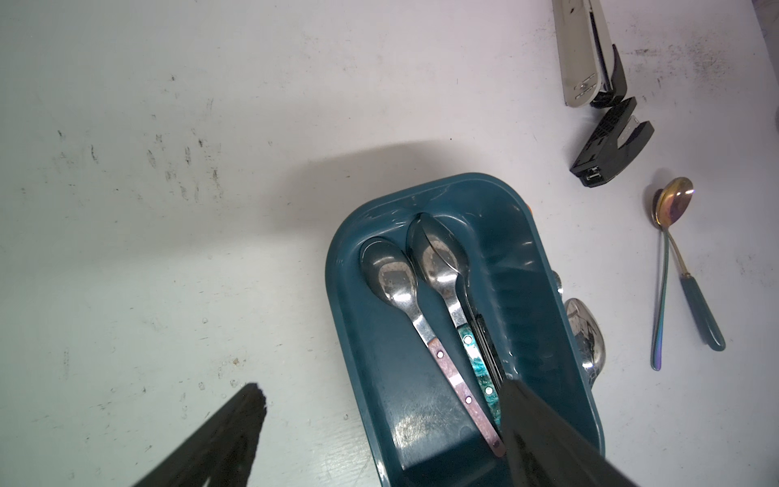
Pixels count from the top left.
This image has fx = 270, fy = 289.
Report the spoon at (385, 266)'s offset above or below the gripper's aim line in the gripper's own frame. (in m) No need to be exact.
The gripper's vertical error to the spoon at (385, 266), expressed in its own frame, is 0.04 m down.
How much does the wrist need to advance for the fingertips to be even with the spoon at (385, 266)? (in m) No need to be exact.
To be level with the spoon at (385, 266), the gripper must still advance 0.14 m.
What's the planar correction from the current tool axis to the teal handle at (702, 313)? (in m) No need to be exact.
To line the gripper up with the teal handle at (702, 313) in its own frame, it should move 0.38 m to the right and 0.13 m down.
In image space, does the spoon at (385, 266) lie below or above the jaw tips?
In the 2D image, the spoon at (385, 266) is above the jaw tips.
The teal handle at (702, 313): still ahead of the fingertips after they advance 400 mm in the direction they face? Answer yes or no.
no
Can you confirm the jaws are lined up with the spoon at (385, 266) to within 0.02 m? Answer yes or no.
no
